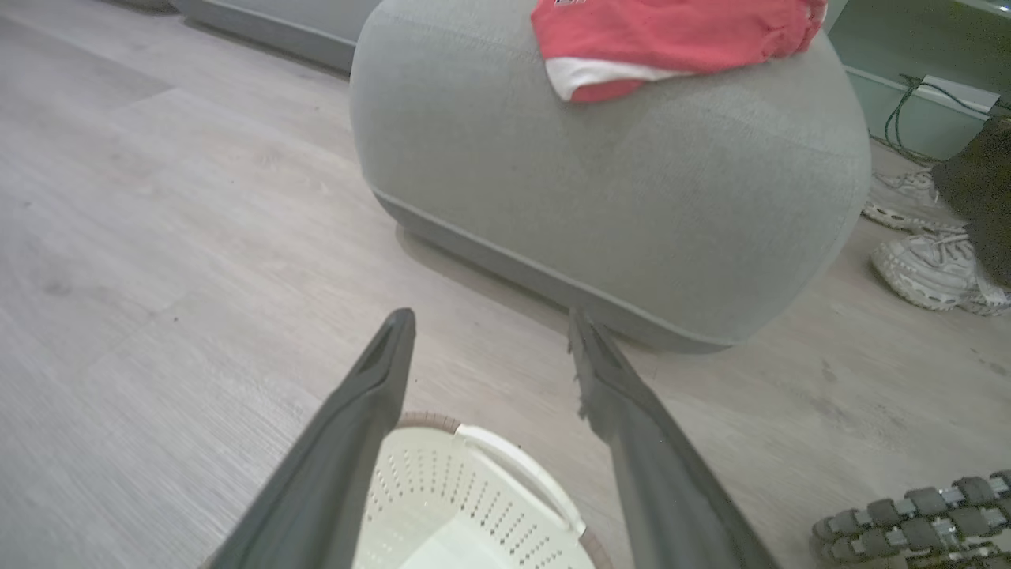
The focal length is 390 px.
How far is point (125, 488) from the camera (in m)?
0.38
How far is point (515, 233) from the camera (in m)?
0.48
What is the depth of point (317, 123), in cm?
90.4
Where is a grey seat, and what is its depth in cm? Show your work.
Location: (607, 197)
Edge pixels: (357, 149), (863, 203)
Span in pixels = √((863 - 357)² + (203 - 149)²) = 509 px
Actual span ≈ 56.7 cm
Distance = focal length · actual span / span in pixels = 390 · 56.7 / 509 = 43.4 cm
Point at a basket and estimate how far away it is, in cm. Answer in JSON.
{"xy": [474, 505], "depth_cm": 37.6}
